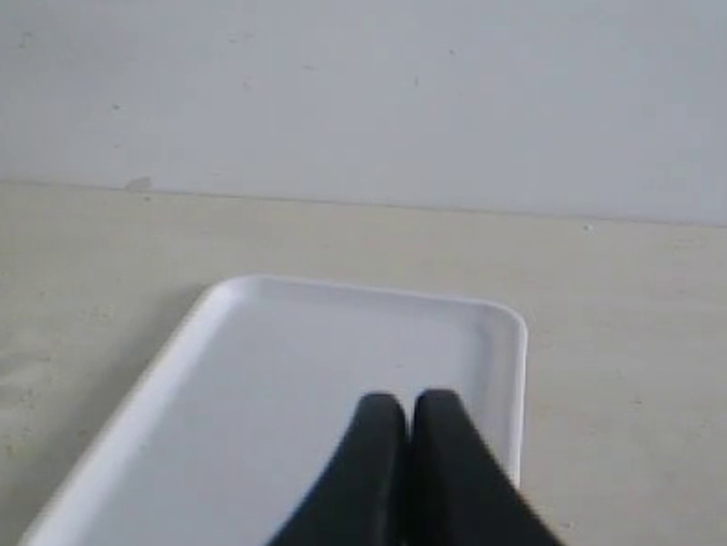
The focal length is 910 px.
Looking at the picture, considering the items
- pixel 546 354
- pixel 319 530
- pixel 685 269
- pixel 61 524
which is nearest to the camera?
pixel 319 530

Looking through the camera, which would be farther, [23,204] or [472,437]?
[23,204]

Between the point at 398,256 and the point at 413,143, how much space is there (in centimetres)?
9.7

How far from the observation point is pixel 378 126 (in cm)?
67.4

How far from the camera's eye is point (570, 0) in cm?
60.8

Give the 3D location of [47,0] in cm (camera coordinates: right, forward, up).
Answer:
(-22.3, 65.1, 19.3)

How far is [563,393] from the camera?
0.499 metres

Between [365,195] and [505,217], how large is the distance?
110 millimetres

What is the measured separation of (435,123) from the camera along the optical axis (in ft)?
2.191

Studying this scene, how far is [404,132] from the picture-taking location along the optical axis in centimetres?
67.4

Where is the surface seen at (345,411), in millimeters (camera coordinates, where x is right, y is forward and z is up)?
(-9, 480, -72)

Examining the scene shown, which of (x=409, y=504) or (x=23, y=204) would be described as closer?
(x=409, y=504)

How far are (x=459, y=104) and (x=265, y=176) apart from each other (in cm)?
16.2

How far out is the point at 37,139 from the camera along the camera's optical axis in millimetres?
712

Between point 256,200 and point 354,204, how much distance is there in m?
0.076

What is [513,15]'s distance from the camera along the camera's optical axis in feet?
2.028

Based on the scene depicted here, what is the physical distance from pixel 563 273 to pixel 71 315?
1.039 ft

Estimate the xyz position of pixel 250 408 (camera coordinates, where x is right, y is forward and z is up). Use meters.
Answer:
(-0.058, 0.482, -0.069)

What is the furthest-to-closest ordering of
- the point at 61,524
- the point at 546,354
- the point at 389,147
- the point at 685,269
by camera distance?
1. the point at 389,147
2. the point at 685,269
3. the point at 546,354
4. the point at 61,524

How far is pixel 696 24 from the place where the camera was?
0.607m

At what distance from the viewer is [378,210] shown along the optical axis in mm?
703

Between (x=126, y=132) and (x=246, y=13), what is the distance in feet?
0.450
